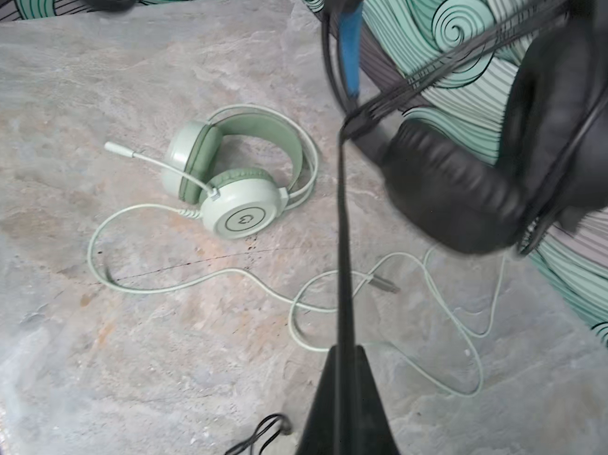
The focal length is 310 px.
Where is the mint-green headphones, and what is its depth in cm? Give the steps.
Location: (240, 199)
Opposite edges: (203, 122), (238, 237)
Apparent size = √((238 - 203)² + (237 - 122)²) = 120 px
Real size ≈ 14.9 cm
Depth = focal length · real size / apparent size = 310 · 14.9 / 120 = 38.5 cm
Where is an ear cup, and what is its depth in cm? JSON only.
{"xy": [454, 195], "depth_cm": 16.6}
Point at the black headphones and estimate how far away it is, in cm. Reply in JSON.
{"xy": [578, 137], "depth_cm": 15.1}
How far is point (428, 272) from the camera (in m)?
0.527
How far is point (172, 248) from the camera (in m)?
0.407
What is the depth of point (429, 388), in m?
0.435
